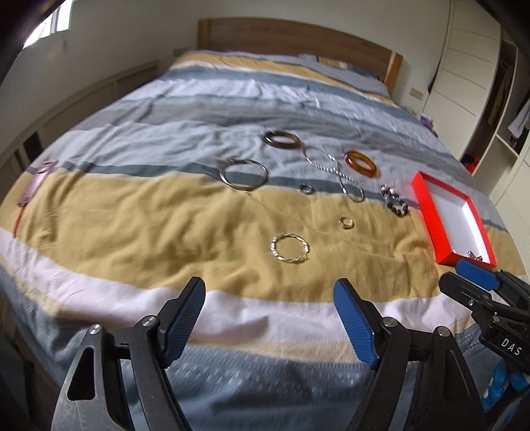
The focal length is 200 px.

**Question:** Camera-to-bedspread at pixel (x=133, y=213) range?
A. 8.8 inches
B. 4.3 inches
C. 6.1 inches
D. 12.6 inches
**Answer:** A

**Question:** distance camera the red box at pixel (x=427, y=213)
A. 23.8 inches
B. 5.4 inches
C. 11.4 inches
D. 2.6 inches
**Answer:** C

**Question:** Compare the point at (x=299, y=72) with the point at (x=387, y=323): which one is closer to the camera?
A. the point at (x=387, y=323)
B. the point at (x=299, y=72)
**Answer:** A

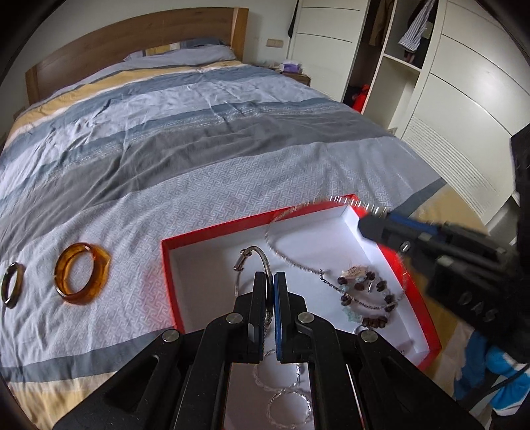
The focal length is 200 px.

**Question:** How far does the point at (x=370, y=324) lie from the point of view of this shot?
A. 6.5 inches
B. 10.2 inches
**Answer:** A

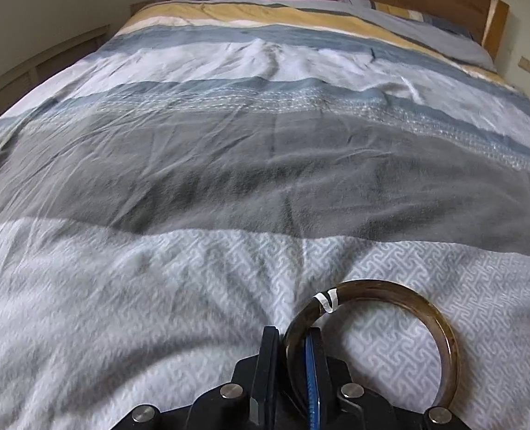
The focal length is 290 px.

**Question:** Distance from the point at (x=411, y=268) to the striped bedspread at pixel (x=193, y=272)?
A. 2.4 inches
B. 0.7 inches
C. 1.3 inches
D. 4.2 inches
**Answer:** D

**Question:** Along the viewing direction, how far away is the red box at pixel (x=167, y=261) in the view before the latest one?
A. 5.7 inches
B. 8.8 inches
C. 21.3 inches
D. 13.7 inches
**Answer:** A

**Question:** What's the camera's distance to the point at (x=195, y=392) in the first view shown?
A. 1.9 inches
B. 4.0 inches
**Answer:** B

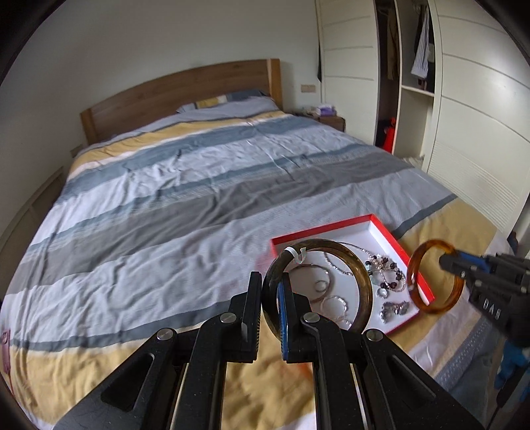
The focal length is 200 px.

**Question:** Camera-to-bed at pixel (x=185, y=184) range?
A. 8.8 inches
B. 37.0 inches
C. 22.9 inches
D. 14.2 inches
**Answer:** C

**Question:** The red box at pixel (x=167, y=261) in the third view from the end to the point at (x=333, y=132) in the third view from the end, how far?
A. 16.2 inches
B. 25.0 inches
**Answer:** A

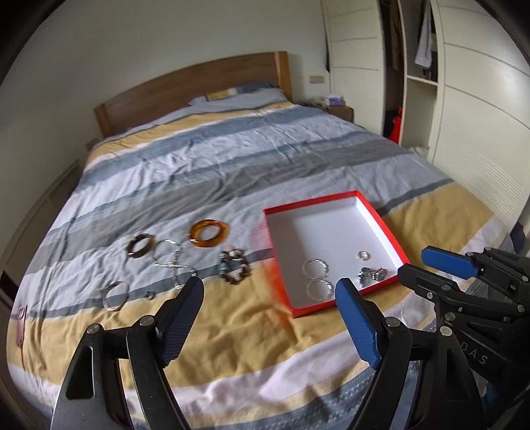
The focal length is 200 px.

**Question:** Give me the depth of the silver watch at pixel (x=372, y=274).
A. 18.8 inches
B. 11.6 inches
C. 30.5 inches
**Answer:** B

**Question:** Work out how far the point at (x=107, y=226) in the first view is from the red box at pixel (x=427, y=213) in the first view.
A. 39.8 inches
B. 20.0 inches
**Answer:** B

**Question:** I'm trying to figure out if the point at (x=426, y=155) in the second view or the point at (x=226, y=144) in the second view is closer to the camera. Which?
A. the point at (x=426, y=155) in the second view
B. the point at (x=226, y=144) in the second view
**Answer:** B

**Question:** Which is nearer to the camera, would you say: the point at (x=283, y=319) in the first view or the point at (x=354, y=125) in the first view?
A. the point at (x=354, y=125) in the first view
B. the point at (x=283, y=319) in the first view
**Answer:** B

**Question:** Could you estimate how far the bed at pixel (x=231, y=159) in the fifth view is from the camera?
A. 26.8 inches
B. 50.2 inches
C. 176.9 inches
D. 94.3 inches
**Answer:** A

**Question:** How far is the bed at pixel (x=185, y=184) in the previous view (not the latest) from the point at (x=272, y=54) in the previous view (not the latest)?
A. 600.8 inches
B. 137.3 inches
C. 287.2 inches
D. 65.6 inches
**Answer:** D

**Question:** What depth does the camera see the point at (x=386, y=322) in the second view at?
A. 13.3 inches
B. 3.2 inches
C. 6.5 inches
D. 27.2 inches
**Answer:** C

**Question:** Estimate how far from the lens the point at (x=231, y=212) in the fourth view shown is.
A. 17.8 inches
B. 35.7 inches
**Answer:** A

